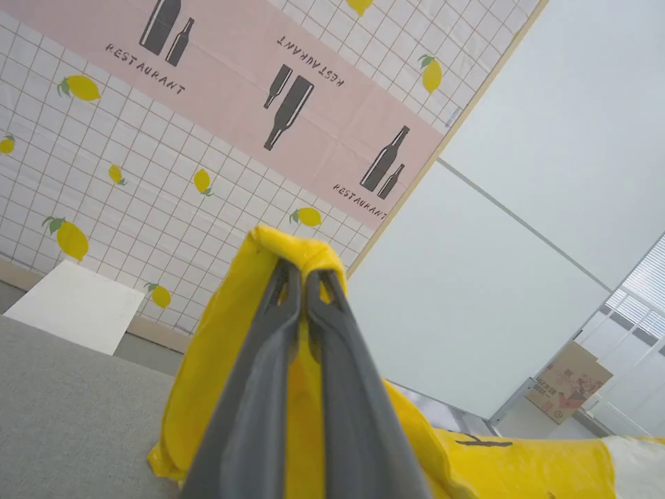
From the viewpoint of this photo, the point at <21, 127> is 63 cm away.
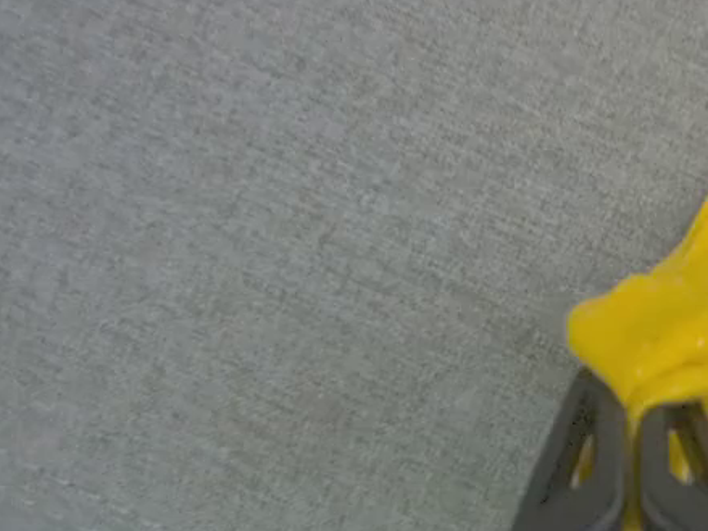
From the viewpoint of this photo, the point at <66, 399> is 16 cm away.
